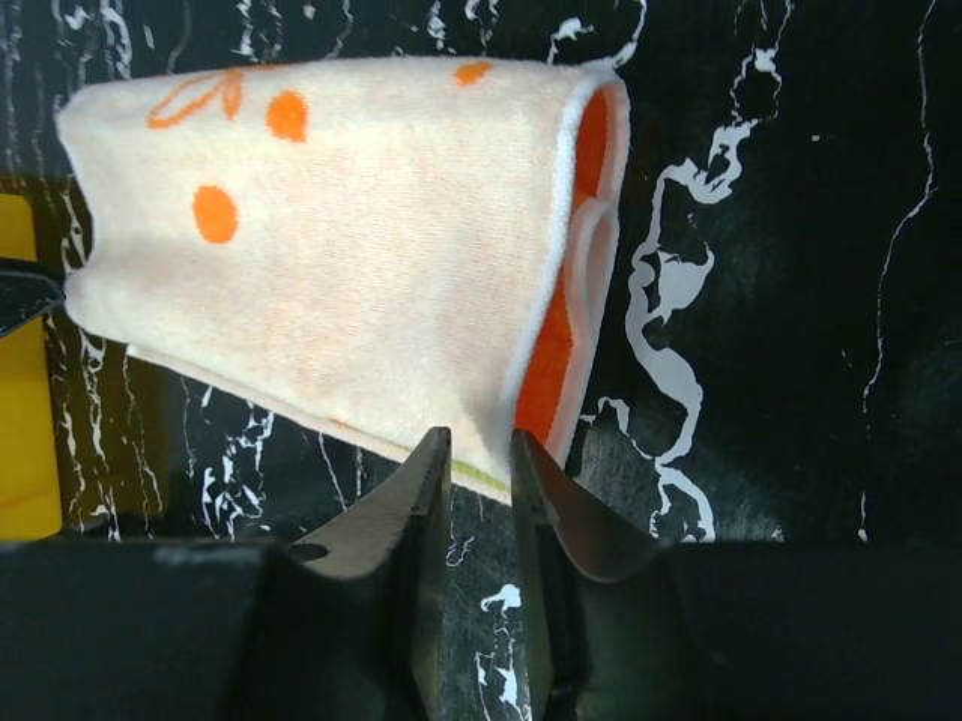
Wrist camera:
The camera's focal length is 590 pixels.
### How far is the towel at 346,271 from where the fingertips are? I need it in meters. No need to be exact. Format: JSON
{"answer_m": 0.08}

